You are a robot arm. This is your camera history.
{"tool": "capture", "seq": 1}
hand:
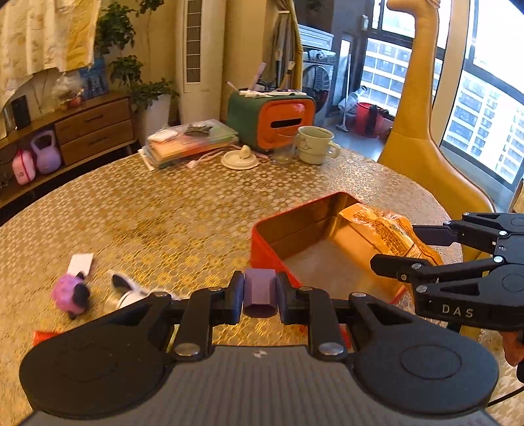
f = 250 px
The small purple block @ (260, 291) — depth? About 13.1 cm.
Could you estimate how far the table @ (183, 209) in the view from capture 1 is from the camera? About 42.0 cm.
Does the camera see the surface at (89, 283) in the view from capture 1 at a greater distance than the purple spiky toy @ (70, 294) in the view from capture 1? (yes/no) Yes.
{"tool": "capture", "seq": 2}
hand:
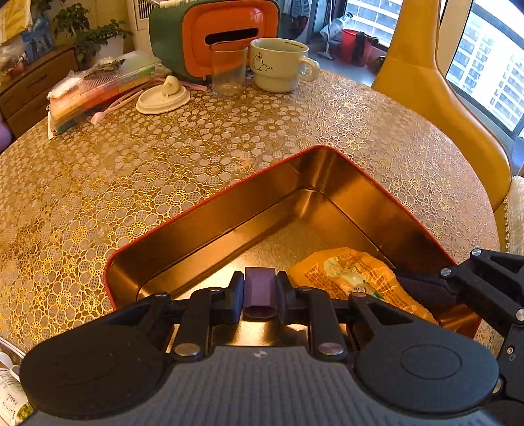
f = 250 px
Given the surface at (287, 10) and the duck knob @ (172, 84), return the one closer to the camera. The duck knob @ (172, 84).
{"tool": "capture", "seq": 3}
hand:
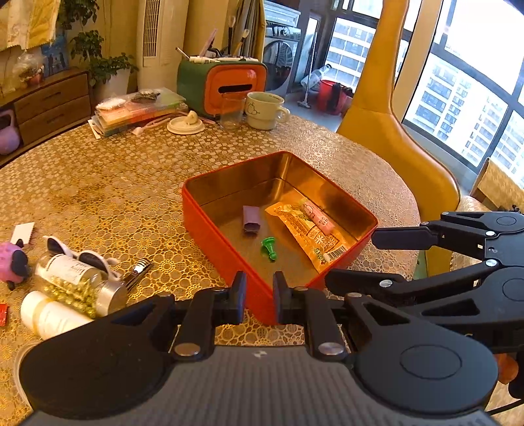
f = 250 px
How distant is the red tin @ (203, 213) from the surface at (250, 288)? About 8.9 cm.
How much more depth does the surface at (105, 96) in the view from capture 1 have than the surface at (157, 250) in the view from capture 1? About 88.0 cm.
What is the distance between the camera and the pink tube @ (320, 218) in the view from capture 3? About 30.5 cm.
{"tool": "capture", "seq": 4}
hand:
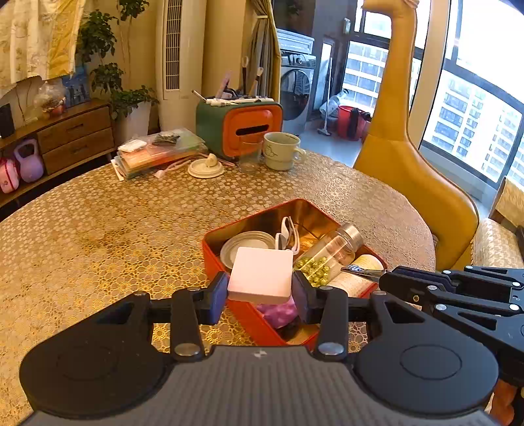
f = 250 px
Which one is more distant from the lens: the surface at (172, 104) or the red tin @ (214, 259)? The surface at (172, 104).
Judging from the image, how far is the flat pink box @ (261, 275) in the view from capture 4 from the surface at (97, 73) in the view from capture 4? About 179.8 cm.
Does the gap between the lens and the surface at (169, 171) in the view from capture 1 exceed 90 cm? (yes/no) No.
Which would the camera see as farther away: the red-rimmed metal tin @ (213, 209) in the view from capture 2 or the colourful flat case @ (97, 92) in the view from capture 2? The colourful flat case.
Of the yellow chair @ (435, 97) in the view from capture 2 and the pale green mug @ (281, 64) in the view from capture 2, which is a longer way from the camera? The yellow chair.
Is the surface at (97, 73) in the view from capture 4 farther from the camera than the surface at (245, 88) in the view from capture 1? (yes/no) Yes.
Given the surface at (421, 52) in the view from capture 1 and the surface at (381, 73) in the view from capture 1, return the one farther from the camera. The surface at (381, 73) in the view from capture 1.
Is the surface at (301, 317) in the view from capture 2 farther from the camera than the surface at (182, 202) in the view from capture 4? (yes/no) No.
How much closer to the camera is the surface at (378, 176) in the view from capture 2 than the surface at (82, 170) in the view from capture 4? 101.0 cm.
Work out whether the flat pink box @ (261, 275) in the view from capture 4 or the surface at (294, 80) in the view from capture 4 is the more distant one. The surface at (294, 80) in the view from capture 4.
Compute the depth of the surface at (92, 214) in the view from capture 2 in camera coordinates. About 20.6 cm.
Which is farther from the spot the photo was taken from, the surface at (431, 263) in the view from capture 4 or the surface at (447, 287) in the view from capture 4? The surface at (431, 263) in the view from capture 4.
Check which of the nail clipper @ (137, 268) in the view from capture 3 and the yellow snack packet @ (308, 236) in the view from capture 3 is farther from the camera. The yellow snack packet.
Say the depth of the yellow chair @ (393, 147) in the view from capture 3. About 85.6 cm.
